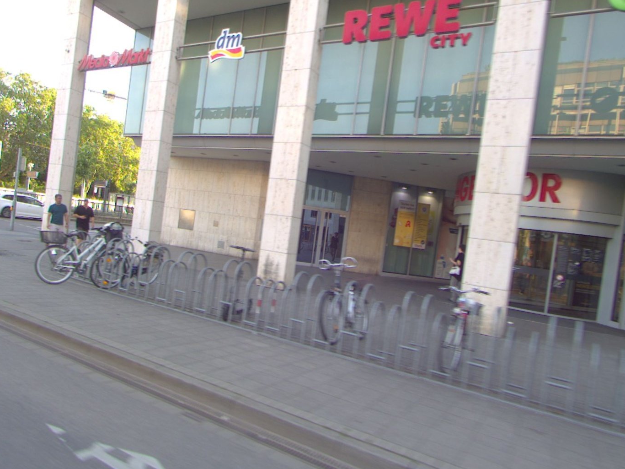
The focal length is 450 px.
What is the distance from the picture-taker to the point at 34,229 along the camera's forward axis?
2246 centimetres

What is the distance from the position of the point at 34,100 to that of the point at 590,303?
87.0 metres

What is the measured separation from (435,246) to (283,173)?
14498 millimetres

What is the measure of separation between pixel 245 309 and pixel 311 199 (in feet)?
41.2

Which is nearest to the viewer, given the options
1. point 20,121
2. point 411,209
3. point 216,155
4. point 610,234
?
point 610,234

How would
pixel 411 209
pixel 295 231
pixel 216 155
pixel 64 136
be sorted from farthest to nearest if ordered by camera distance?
pixel 411 209 → pixel 216 155 → pixel 64 136 → pixel 295 231

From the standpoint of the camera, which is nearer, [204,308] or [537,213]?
[204,308]

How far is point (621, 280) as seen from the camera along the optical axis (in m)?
13.0

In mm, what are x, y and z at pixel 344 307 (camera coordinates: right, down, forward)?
(475, 1050, 6759)

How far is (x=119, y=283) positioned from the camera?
8648 millimetres

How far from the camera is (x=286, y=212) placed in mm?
11525

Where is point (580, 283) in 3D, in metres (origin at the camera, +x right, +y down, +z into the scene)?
(9.52, 1.69, 16.77)

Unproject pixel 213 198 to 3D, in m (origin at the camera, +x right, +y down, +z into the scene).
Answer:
(-4.56, -1.60, 20.50)

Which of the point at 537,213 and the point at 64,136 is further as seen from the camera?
the point at 64,136

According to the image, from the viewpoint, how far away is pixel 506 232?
30.1ft

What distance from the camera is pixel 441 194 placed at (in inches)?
848

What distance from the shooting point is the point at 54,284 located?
317 inches

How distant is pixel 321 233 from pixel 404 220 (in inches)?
153

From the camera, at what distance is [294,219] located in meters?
11.6

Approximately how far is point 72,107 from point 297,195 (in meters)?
10.4

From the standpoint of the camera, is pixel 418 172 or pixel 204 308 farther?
pixel 418 172

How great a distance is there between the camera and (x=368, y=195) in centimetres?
2054

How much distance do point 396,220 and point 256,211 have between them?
828 cm
